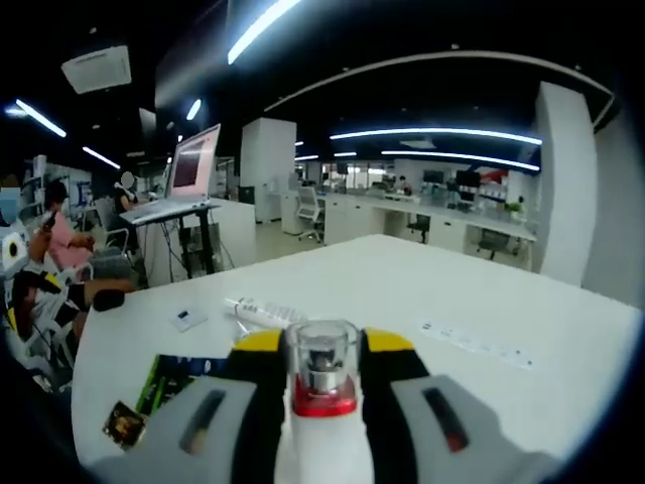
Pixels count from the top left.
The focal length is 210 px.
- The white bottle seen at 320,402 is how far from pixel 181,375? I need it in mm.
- 238 mm
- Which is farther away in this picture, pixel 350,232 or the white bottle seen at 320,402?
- pixel 350,232
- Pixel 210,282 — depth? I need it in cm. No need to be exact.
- 47 cm
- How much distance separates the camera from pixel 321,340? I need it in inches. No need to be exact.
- 4 in
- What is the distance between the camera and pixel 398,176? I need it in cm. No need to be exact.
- 468 cm
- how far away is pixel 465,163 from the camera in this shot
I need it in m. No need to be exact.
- 3.92 m
